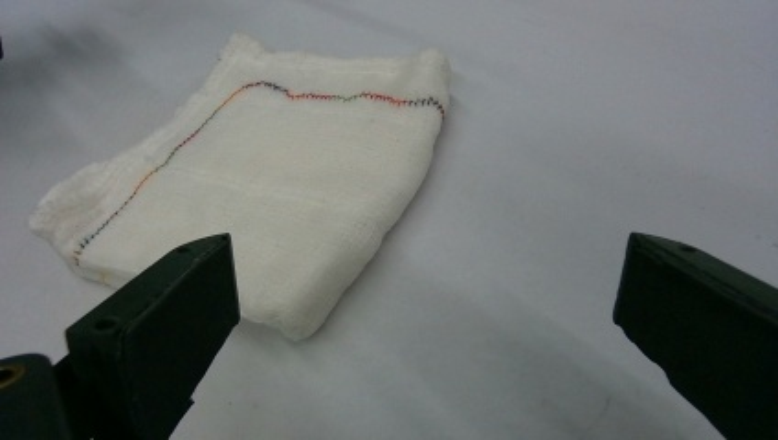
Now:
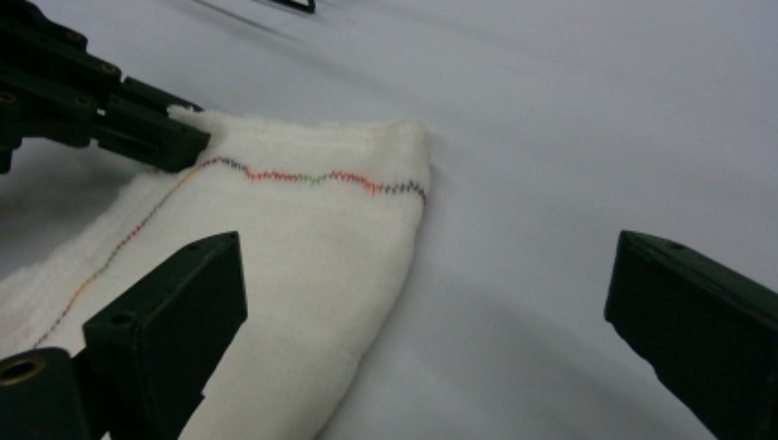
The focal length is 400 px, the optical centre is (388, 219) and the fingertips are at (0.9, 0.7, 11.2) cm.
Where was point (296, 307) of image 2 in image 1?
[331, 188]
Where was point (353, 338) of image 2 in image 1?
[379, 212]
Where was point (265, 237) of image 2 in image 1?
[304, 139]
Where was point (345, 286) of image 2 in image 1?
[374, 174]
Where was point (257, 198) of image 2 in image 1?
[297, 112]
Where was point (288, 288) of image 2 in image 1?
[324, 176]
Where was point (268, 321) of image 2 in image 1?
[307, 200]
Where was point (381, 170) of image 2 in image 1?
[404, 89]
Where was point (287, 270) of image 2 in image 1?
[323, 163]
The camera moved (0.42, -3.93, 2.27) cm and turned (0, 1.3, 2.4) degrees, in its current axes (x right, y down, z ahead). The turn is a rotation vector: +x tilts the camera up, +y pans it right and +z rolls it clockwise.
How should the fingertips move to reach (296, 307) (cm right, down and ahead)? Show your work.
Match in image 1: (331, 188)
Lens distortion: small
Without the rotation = (331, 188) rotated by (0, -1.3, -2.4) degrees = (320, 191)
Shift in y = 191 − 307 = -116 px
Pixels from centre = 191 − 219 = -28 px
Depth = (focal length × move down − pixels from centre × move ahead) / shift = (400 × (-3.93) − (-28) × 2.27) / (-116) = (-1572 − (-63.56)) / (-116) = -1508.44 / (-116) = 13.0 cm
Right of the camera = (x − centre x) × depth / focal length = (296 − 388) × 13.0 / 400 = -3.0 cm
Down from the camera = (y − centre y) × depth / focal length = (307 − 219) × 13.0 / 400 = 2.9 cm
Offset = (right, down, depth) − fingertips = (-3.0, 2.9, 13.0) − (0.9, 0.7, 11.2) = (-3.9, 2.2, 1.8) cm
Would closing now pinch that exact spot? no
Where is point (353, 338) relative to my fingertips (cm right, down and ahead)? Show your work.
Match in image 1: (379, 212)
Lens distortion: small
Without the rotation = (379, 212) rotated by (0, -1.3, -2.4) degrees = (370, 213)
Shift in y = 213 − 338 = -125 px
Pixels from centre = 213 − 219 = -6 px
Depth = (focal length × move down − pixels from centre × move ahead) / shift = (400 × (-3.93) − (-6) × 2.27) / (-125) = (-1572 − (-13.62)) / (-125) = -1558.38 / (-125) = 12.5 cm
Right of the camera = (x − centre x) × depth / focal length = (353 − 388) × 12.5 / 400 = -1.1 cm
Down from the camera = (y − centre y) × depth / focal length = (338 − 219) × 12.5 / 400 = 3.7 cm
Offset = (right, down, depth) − fingertips = (-1.1, 3.7, 12.5) − (0.9, 0.7, 11.2) = (-2.0, 3.0, 1.3) cm
Would closing now pinch that exact spot? no
